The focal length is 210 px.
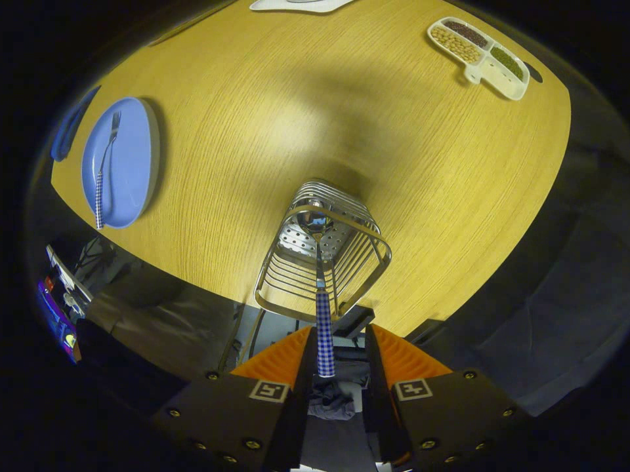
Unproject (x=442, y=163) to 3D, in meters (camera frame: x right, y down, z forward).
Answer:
(0.128, -0.089, 0.183)

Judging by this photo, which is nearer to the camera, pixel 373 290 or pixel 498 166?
pixel 498 166

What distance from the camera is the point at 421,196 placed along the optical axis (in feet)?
0.67

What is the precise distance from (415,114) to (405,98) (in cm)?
2.2

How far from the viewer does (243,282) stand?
27.1 cm

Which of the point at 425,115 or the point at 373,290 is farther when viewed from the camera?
the point at 373,290

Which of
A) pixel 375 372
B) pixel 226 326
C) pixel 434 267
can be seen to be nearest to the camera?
pixel 375 372

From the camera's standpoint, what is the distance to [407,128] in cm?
16.8

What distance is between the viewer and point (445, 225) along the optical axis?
8.58 inches

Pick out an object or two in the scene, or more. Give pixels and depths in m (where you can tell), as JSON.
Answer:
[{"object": "spoon", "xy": [325, 328]}, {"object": "fork", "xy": [99, 188]}, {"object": "wooden table", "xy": [378, 118], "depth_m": 0.165}, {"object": "wire cutlery holder", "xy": [286, 288]}, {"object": "white divided dish", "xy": [509, 79]}, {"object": "blue plate", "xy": [132, 164]}]

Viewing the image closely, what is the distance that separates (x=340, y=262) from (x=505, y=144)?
0.883 feet

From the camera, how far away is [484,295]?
0.896 ft

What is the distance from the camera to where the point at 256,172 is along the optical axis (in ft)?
0.65

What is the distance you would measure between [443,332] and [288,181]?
1.233 ft

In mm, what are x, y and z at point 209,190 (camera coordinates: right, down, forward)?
(-114, -56, 207)

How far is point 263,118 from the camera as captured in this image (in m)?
0.17

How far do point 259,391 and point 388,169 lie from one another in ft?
0.71

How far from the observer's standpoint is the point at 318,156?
0.19m
